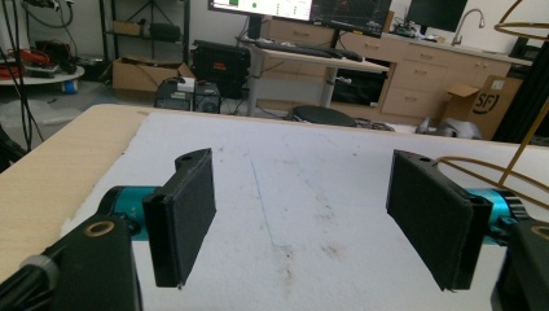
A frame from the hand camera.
From the camera's point of view, which is nearer: the spot at (339, 100) or the white mat located at (304, 209)? Reply in plain English. -> From the camera's viewpoint, the closer of the spot at (339, 100) and the white mat located at (304, 209) is the white mat located at (304, 209).
depth from camera for the spot at (196, 123)
Reply in plain English. -> The scene depth at the spot at (196, 123) is 423 mm.
How far back from the lens is the spot at (253, 77)? Reply in plain English. -> From the look of it, the spot at (253, 77) is 1951 mm from the camera.
